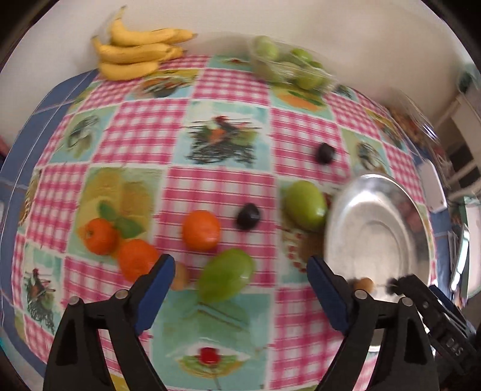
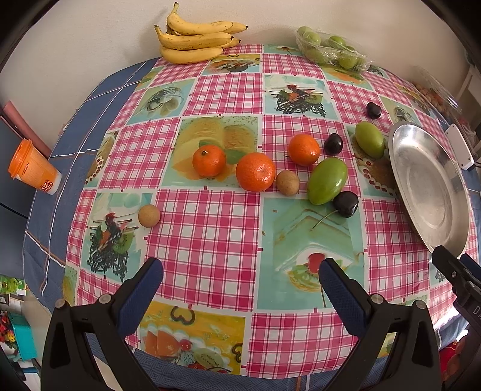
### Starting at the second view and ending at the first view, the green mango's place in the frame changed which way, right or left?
Left

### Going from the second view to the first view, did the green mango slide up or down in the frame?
Down

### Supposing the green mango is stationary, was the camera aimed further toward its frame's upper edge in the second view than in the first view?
No

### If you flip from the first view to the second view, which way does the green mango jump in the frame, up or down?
Up

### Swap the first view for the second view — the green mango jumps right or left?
Right

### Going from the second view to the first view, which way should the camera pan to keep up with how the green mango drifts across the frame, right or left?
Left

